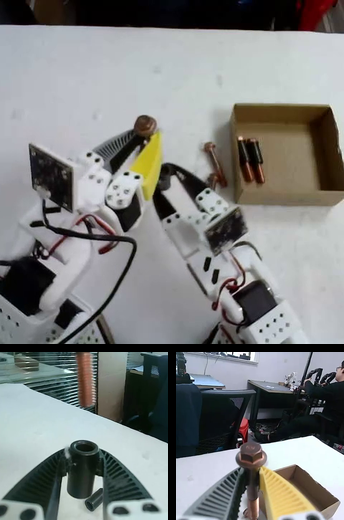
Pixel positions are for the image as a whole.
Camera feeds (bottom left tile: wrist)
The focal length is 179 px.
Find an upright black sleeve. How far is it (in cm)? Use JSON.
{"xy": [83, 468], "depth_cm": 11.6}
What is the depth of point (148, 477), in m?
0.333
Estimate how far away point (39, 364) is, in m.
0.924
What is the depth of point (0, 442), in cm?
38.0
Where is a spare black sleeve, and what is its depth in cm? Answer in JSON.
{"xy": [94, 503], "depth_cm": 25.0}
